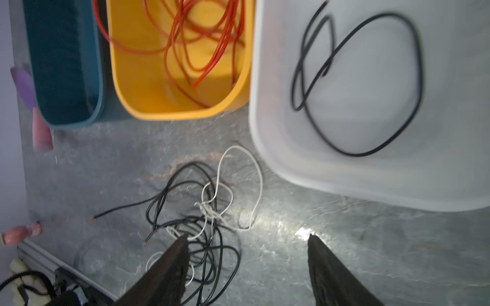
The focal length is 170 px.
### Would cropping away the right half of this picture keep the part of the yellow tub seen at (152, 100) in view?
yes

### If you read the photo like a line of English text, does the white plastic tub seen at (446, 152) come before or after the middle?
after

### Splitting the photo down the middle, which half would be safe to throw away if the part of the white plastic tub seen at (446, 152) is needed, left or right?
left

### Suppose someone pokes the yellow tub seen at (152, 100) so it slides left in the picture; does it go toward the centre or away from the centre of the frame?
away from the centre

